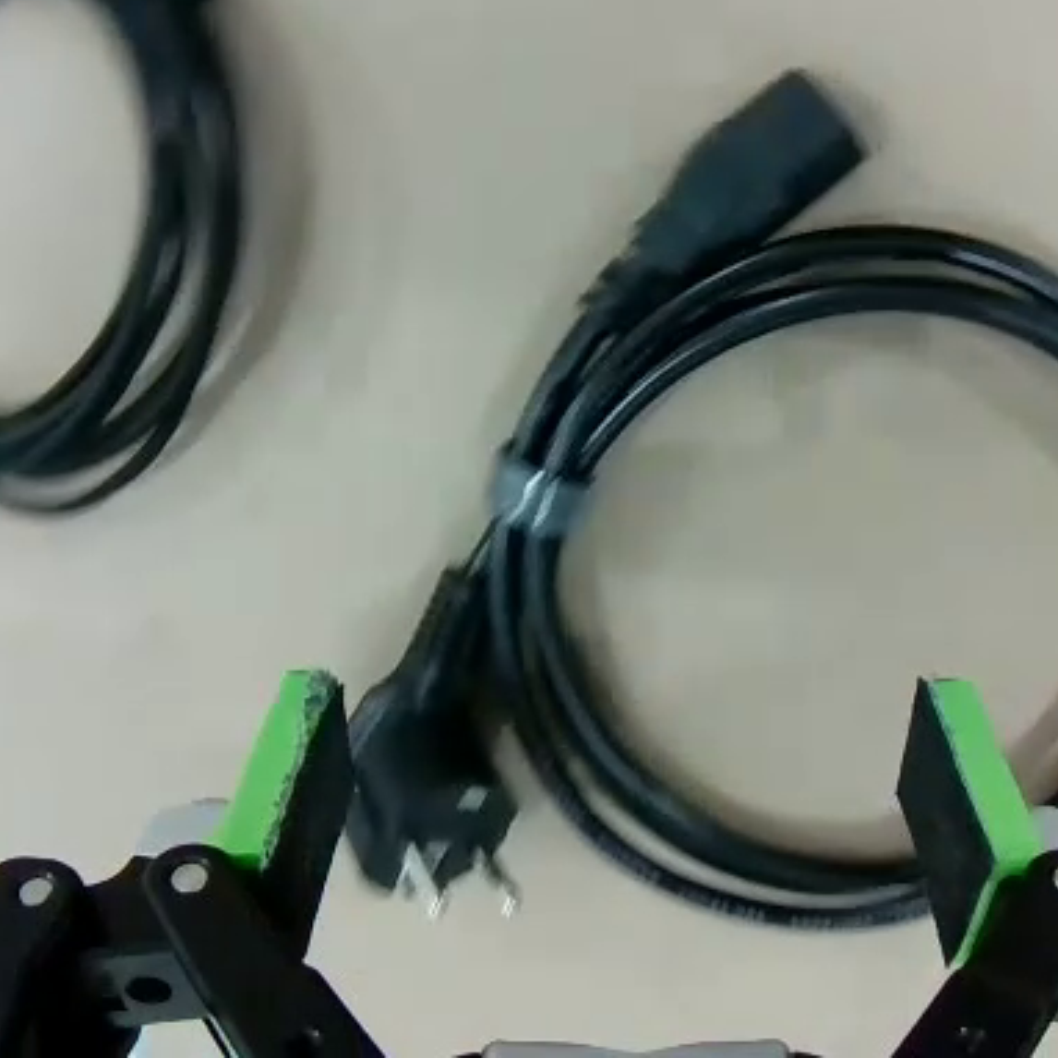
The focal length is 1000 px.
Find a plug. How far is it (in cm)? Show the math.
Pixel: (765, 164)
Opposite edges: (633, 268), (834, 107)
Size in pixels = √((834 - 633)² + (268 - 107)²) = 258 px
Real size ≈ 4.9 cm
Depth = focal length · real size / size in pixels = 1000 · 4.9 / 258 = 19.0 cm
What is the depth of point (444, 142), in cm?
20.4
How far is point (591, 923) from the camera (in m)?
0.225
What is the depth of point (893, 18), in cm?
18.6
